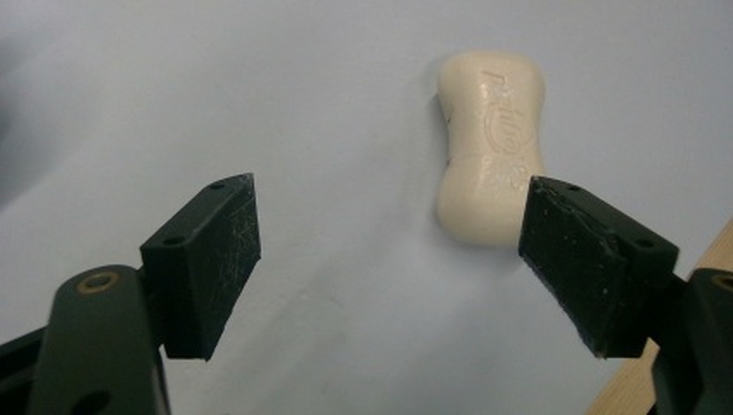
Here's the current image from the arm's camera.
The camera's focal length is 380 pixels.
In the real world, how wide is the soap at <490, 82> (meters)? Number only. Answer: 0.037
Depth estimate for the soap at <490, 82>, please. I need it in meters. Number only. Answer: 0.164
